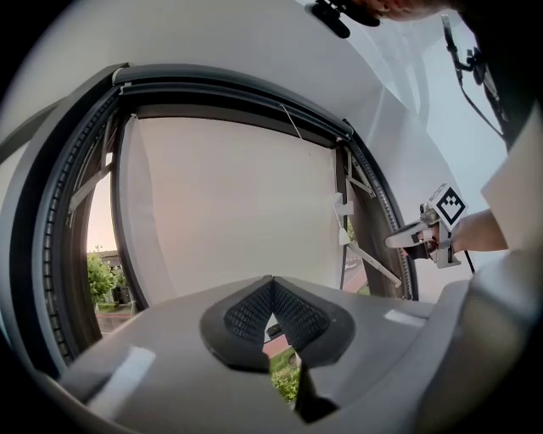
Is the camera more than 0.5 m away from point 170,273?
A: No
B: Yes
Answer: A
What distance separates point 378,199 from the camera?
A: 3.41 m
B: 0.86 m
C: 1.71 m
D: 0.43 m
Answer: D
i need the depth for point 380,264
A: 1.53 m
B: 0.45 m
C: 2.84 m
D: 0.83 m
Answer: B
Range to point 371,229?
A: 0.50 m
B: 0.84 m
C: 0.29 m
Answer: A
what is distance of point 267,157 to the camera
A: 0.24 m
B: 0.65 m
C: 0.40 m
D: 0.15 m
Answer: C
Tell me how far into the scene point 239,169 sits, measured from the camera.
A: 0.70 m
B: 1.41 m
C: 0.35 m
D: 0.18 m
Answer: C
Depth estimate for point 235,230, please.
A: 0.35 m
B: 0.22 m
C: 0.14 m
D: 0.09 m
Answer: A
